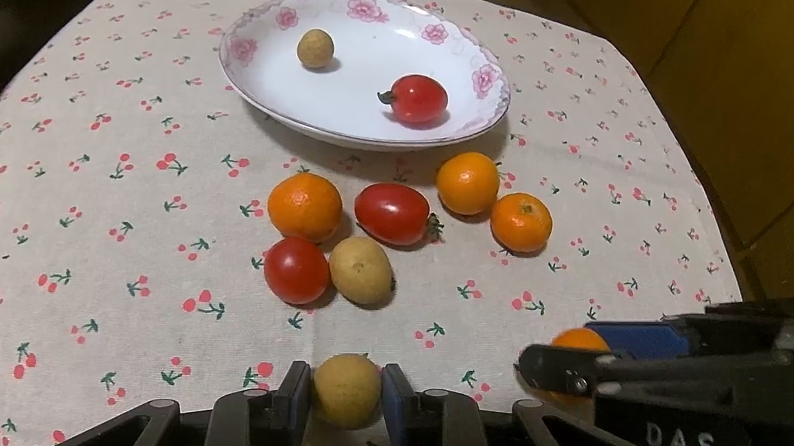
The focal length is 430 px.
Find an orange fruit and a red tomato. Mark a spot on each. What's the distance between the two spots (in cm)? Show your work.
Orange fruit: pixel (303, 204), depth ≈ 18.4 cm
Red tomato: pixel (393, 212), depth ≈ 19.7 cm
Gap in the image plane ≈ 4.0 cm
Depth gap = 19.7 - 18.4 = 1.3 cm
Straight-line distance = sqrt(gap in the image plane^2 + depth gap^2) = sqrt(4.0^2 + 1.3^2) = 4.2 cm
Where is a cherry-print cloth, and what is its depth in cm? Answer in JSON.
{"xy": [80, 274], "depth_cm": 18.1}
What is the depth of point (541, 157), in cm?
26.4
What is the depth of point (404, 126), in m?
0.248
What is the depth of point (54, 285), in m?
0.175
